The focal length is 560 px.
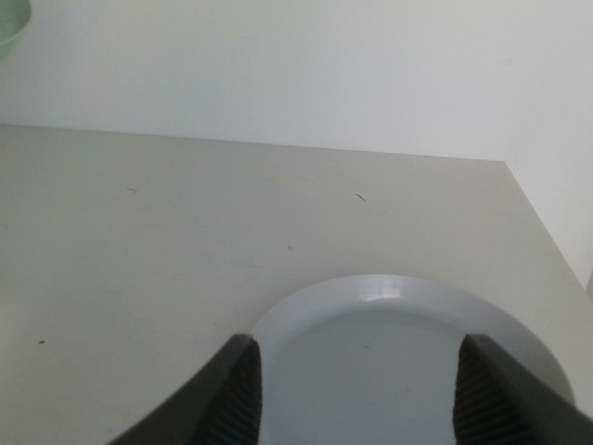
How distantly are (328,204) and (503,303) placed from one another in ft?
0.641

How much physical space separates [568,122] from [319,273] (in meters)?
0.380

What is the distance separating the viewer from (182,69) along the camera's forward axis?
24.61 inches

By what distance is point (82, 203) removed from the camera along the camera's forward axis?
51.6 centimetres

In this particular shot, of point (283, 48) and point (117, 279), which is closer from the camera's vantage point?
point (117, 279)

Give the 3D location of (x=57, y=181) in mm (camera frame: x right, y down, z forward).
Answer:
(-227, -40, 552)

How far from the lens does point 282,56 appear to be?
0.608 m

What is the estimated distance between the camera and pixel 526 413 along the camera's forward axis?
0.269 feet

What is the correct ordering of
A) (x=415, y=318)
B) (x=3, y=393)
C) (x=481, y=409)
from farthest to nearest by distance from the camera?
(x=415, y=318)
(x=3, y=393)
(x=481, y=409)

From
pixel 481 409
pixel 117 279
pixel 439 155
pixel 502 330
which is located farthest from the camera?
pixel 439 155

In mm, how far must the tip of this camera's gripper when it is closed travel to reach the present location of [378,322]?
261

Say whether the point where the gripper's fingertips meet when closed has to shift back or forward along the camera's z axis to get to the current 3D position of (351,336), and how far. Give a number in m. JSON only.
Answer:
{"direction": "forward", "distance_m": 0.241}

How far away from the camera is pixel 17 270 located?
1.390 feet

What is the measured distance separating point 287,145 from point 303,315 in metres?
0.326

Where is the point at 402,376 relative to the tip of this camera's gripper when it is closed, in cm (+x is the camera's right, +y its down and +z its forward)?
(4.8, 6.0, 21.2)

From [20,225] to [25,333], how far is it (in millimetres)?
145

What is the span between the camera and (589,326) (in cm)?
38.1

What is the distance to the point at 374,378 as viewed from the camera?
1.076 feet

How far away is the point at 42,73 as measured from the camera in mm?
642

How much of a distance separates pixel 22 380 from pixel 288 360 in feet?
0.491

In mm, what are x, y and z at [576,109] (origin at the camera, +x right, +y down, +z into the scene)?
(314, -127, 611)

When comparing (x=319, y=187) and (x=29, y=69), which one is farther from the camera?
(x=29, y=69)

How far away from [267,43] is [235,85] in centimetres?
6.0

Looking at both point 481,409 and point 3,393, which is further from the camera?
point 3,393

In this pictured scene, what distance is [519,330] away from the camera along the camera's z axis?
33.9 cm

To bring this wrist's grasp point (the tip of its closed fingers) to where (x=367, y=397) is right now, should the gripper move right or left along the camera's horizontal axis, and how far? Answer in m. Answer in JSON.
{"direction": "right", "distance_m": 0.026}

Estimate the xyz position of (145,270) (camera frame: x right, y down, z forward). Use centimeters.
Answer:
(-11.3, 3.6, 42.9)
